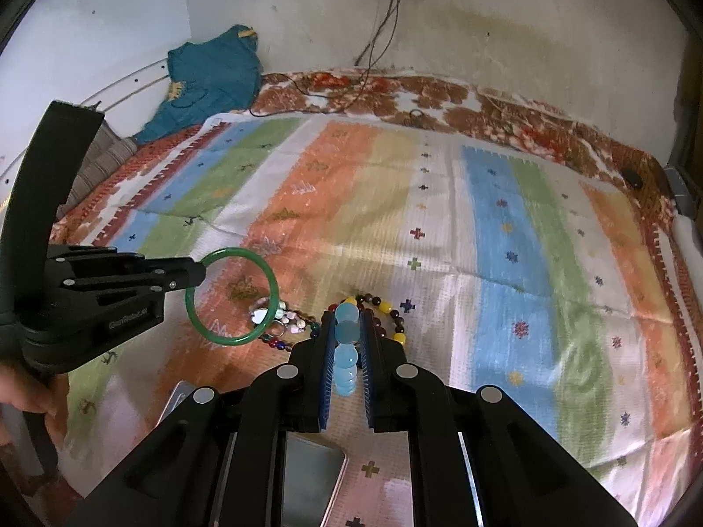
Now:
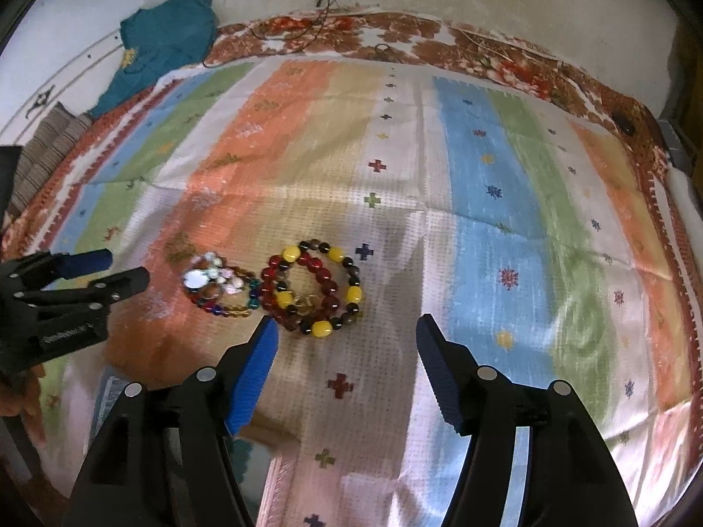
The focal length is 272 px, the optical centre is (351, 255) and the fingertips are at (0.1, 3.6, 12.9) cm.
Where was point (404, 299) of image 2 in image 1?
[438, 345]
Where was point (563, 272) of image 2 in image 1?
[567, 323]
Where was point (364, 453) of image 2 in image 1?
[405, 463]
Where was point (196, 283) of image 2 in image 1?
[262, 320]
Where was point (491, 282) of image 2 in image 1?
[507, 333]
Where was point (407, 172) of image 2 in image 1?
[442, 240]
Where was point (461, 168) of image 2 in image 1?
[485, 237]
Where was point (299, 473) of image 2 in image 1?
[345, 482]
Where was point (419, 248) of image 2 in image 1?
[451, 305]
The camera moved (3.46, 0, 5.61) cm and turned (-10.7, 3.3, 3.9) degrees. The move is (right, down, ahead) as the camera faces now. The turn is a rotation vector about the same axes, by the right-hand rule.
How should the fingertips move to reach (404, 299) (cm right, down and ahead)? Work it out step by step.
Match in image 1: (438, 345)
Lens distortion: too large to triangulate
Depth ≈ 21.7 cm
Right of the camera = (x − centre x) × depth / focal length = (404 − 351) × 21.7 / 272 = 4.2 cm
Down from the camera = (y − centre y) × depth / focal length = (299 − 255) × 21.7 / 272 = 3.5 cm
From the fingertips = (right, down, depth) − fingertips = (4.2, 3.5, 21.7) − (0.1, 3.6, 12.9) = (4.1, -0.1, 8.8) cm
Is that point where the fingertips would close? no
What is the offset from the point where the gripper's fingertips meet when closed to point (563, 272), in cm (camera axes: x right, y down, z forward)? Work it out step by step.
Match in image 1: (567, 323)
Lens distortion: too large to triangulate
Depth ≈ 22.8 cm
Right of the camera ≈ 23.0 cm
Down from the camera ≈ 1.8 cm
From the fingertips = (right, down, depth) − fingertips = (23.0, 1.8, 22.8) − (0.1, 3.6, 12.9) = (22.9, -1.8, 9.9) cm
Is that point where the fingertips would close? no
